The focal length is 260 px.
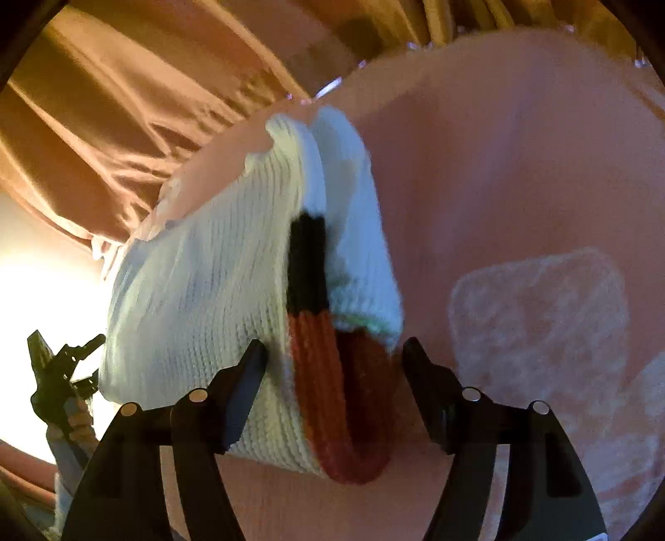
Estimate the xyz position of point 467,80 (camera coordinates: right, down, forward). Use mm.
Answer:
(129, -194, 169)

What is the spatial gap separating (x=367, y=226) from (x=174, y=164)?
545mm

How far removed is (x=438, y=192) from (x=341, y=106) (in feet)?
0.621

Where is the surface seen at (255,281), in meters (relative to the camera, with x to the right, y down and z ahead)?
(-0.047, 0.001, 0.146)

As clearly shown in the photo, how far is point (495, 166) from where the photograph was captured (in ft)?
0.413

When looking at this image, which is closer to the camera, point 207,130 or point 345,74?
point 345,74

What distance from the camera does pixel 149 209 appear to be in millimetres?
511

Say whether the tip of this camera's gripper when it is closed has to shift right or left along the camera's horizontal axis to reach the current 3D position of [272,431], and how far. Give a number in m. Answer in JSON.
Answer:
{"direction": "left", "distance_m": 0.031}

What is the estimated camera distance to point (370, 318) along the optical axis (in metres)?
0.106

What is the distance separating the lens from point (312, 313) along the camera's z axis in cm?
10.4

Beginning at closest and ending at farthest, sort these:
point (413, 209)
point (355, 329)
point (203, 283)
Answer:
point (355, 329), point (413, 209), point (203, 283)

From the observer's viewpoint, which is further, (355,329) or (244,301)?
(244,301)

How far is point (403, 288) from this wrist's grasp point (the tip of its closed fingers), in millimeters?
47

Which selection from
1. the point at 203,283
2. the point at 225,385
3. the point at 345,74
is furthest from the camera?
the point at 345,74

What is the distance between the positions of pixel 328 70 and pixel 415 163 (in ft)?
0.849

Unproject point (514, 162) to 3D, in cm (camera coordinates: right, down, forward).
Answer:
(11.3, -7.4, 12.0)

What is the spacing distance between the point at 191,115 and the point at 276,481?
0.544 metres

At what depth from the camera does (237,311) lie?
146mm

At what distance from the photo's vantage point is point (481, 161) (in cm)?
13.2

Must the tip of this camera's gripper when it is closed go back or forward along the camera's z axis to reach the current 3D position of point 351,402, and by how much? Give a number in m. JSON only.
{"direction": "back", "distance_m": 0.029}

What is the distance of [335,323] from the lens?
10.7cm

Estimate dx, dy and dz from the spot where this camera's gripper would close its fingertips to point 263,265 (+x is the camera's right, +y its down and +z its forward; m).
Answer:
(-0.043, -0.045, 0.018)

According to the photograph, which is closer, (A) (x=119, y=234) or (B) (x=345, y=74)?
(B) (x=345, y=74)

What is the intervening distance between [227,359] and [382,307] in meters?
0.095

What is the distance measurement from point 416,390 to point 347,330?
0.039 m

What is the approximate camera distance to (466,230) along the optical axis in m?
0.124

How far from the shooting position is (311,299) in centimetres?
10.6
